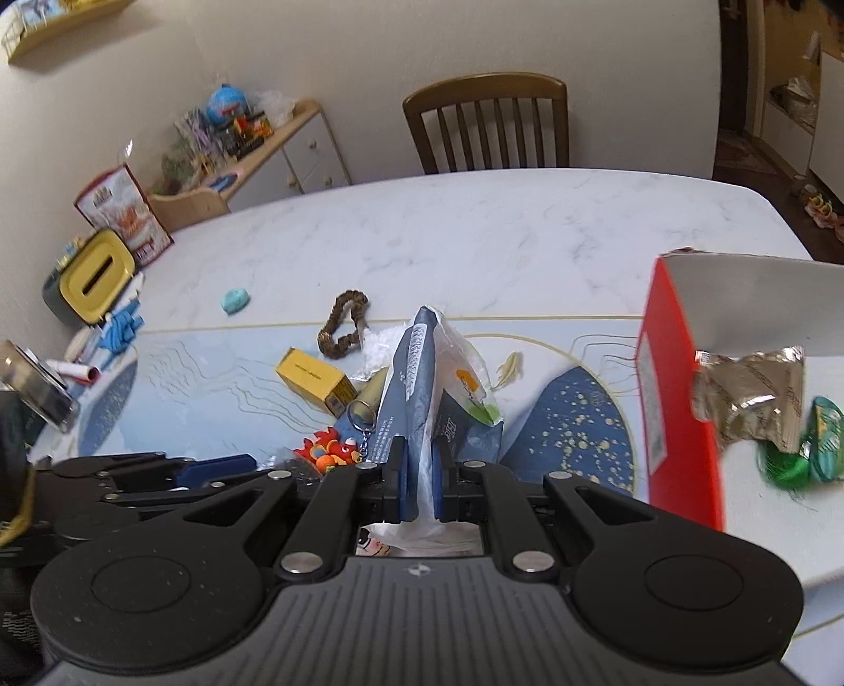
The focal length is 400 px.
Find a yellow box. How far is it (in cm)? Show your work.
Pixel: (309, 377)
Edge pixels: (305, 398), (327, 363)
Span in pixels = sqrt((327 - 305)^2 + (398 - 363)^2) = 41 px
Actual span: about 3.6 cm
Depth = focal length * actual span / span in pixels = 400 * 3.6 / 41 = 35.1 cm
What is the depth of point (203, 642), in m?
0.035
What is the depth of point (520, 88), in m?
0.849
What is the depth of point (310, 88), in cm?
102.0
